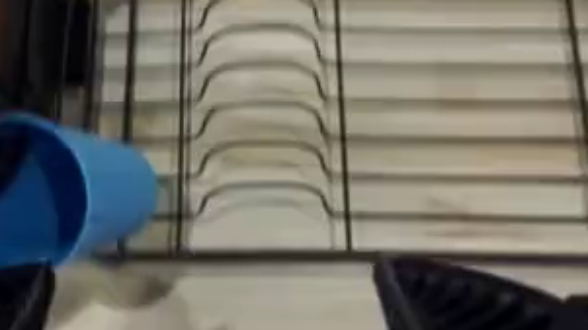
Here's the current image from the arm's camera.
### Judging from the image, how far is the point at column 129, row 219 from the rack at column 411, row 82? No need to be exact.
A string stretched from the point at column 129, row 219 to the rack at column 411, row 82 would measure 25 cm.

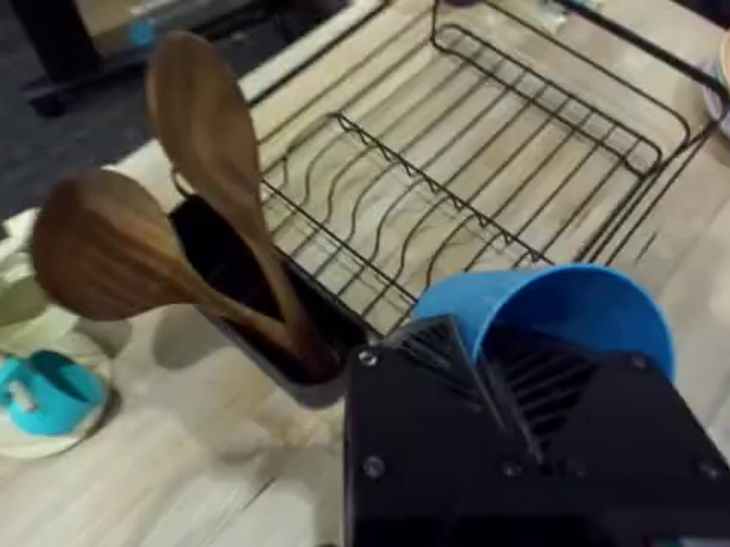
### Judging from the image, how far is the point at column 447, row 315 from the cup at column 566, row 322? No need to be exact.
A string stretched from the point at column 447, row 315 to the cup at column 566, row 322 would measure 6 cm.

